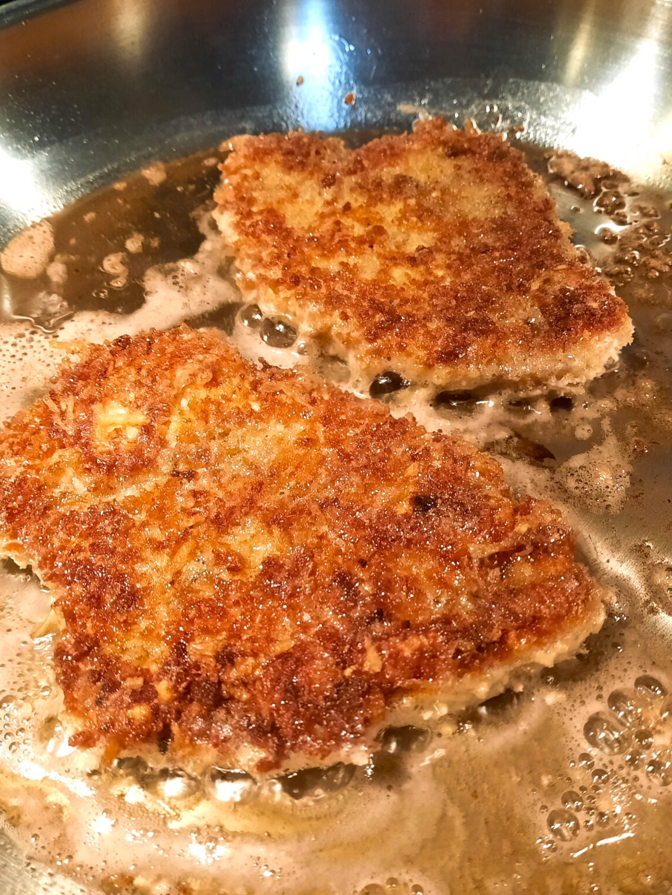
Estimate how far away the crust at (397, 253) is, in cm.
25.3
